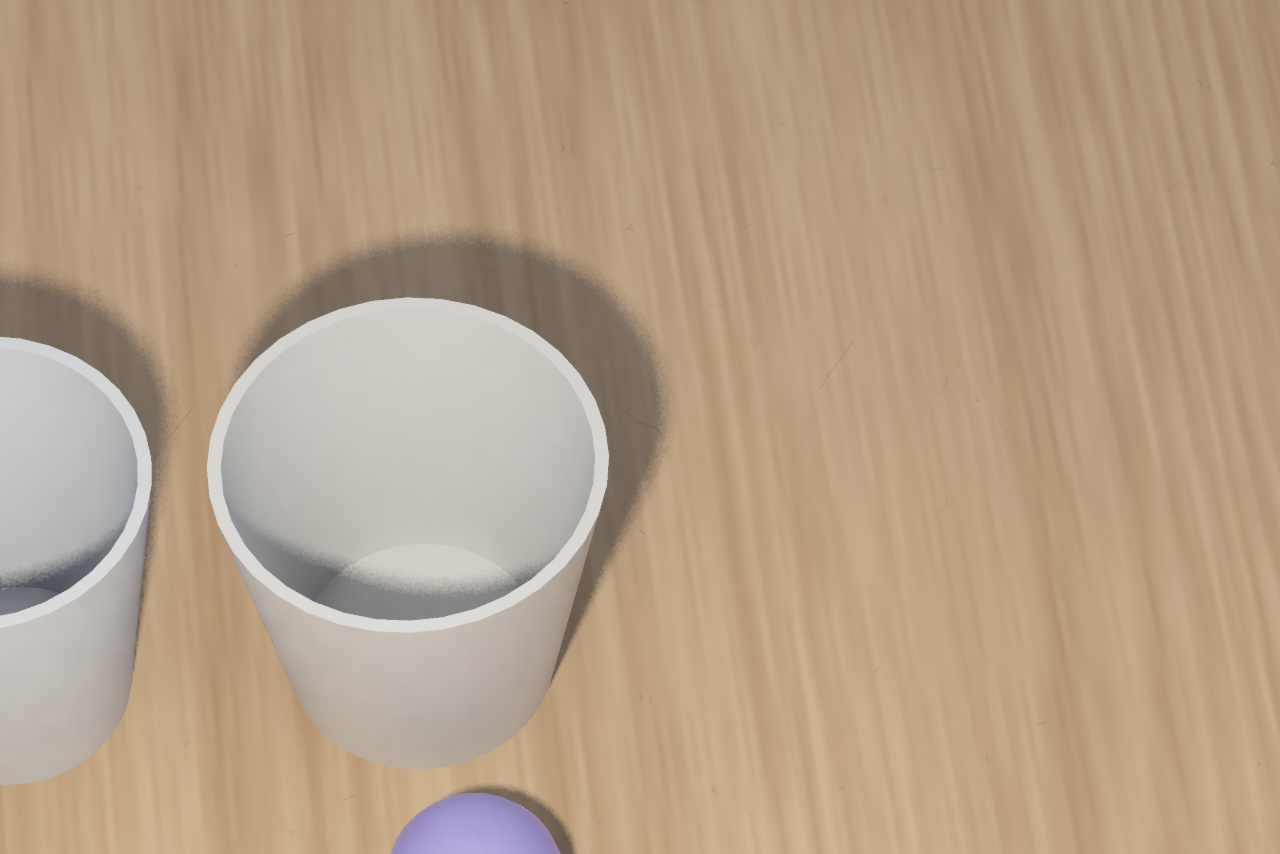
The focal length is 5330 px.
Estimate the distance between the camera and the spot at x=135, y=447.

Approximately 3.8 ft.

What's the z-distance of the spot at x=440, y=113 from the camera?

Approximately 4.3 ft.

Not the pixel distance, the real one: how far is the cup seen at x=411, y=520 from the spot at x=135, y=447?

Approximately 0.3 ft.

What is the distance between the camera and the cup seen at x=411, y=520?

Approximately 4.1 ft.

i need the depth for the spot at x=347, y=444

Approximately 4.0 ft.

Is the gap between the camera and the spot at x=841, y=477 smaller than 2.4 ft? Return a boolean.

False

